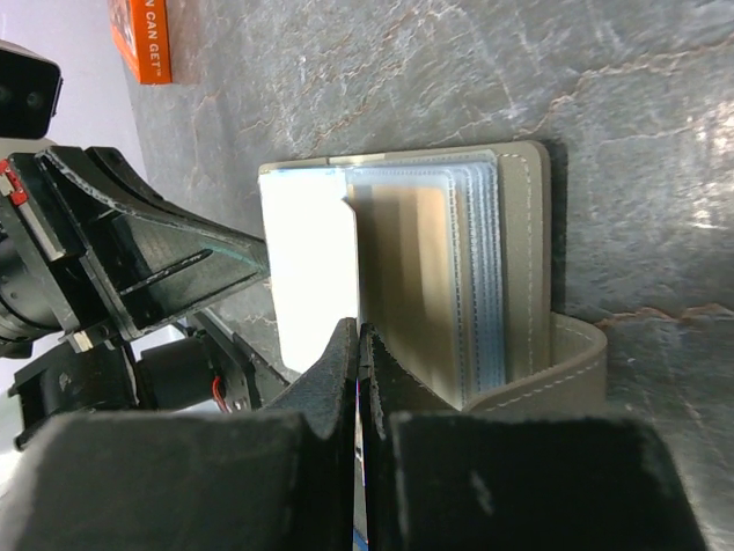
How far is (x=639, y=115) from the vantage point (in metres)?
0.09

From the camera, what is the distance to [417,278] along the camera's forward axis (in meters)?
0.14

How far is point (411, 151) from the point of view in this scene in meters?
0.14

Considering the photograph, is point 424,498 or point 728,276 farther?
point 728,276

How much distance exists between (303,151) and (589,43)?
0.13 metres

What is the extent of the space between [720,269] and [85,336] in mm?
237

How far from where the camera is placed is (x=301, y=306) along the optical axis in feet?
0.68

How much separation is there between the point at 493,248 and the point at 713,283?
0.152 ft

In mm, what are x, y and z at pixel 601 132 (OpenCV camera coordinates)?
(49, -30, 94)

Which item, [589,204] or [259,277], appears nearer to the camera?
[589,204]

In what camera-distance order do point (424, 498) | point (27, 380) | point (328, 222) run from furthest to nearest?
point (27, 380), point (328, 222), point (424, 498)

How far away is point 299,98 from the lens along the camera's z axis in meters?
0.20

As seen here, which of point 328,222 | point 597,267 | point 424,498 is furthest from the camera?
point 328,222

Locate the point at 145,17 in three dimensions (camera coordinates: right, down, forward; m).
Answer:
(-0.162, -0.189, 0.329)

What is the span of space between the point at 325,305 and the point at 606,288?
0.385ft

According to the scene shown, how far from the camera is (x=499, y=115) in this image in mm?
113

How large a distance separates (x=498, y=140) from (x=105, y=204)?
0.619ft

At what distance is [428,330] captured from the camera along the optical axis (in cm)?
13.9

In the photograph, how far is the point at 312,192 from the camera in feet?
0.62

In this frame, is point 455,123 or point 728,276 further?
point 455,123

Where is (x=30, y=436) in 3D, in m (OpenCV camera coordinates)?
(-0.243, 0.117, 0.322)

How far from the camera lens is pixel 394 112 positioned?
147mm
